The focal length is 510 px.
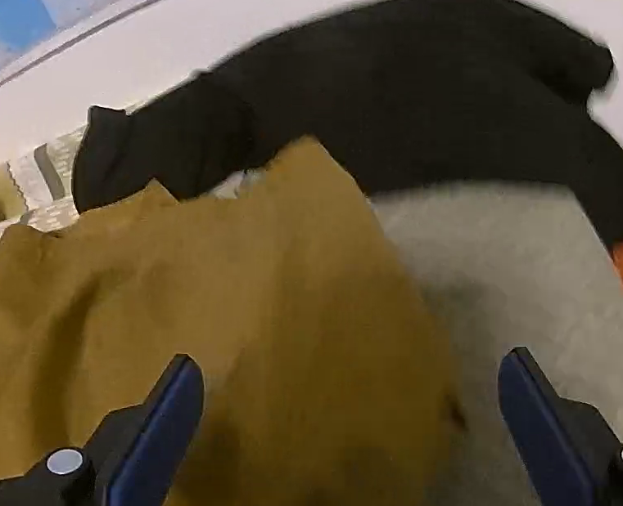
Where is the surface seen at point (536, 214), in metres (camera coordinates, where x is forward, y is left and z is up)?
(0.238, -0.113, 0.019)

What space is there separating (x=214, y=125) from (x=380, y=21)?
0.500 feet

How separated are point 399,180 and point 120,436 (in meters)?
0.23

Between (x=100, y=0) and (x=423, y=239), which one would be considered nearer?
(x=423, y=239)

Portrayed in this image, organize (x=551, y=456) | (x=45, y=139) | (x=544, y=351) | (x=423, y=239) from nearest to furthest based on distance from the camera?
(x=551, y=456), (x=544, y=351), (x=423, y=239), (x=45, y=139)

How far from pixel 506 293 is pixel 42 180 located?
0.51m

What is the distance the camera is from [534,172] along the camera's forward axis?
254 mm

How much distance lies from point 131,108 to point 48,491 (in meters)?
0.48

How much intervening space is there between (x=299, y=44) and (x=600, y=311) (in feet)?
0.97

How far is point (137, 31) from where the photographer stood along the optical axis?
43.8cm

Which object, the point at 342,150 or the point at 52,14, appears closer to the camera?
the point at 342,150

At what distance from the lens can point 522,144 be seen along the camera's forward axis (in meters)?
0.26

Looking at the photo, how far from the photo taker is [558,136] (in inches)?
10.21

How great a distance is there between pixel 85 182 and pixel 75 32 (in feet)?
0.58

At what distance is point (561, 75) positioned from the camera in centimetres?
35.5

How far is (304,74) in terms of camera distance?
338mm

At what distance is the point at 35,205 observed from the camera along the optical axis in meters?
0.53

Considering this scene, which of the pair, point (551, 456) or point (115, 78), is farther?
point (115, 78)

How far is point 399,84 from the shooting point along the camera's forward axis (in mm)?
302

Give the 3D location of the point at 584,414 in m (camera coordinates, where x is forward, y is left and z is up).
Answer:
(0.080, -0.050, -0.030)

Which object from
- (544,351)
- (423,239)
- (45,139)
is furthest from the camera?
(45,139)

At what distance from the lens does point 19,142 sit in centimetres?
52.3

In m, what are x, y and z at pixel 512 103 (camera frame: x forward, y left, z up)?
(0.270, -0.117, 0.087)
